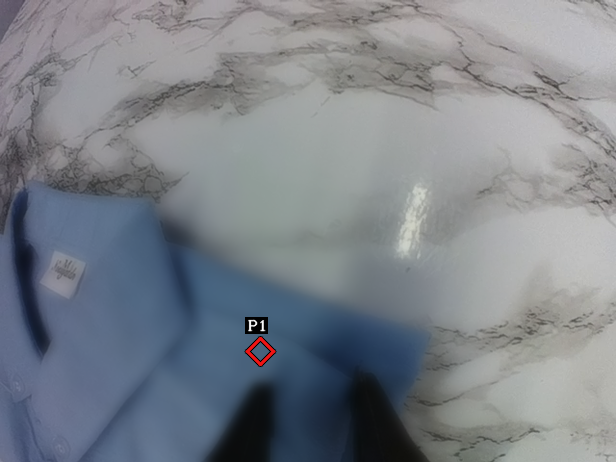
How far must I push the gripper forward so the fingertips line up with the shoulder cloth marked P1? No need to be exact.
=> 0.02 m
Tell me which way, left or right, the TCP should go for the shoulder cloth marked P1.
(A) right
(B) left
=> (B) left
